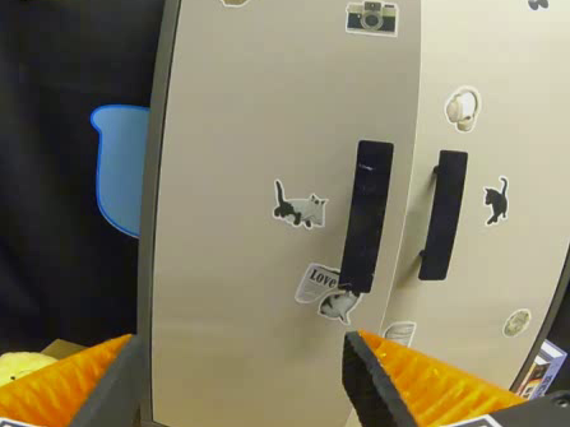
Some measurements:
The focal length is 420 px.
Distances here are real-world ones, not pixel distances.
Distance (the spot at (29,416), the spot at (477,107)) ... 17 inches
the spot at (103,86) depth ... 29 inches
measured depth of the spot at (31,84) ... 28 inches
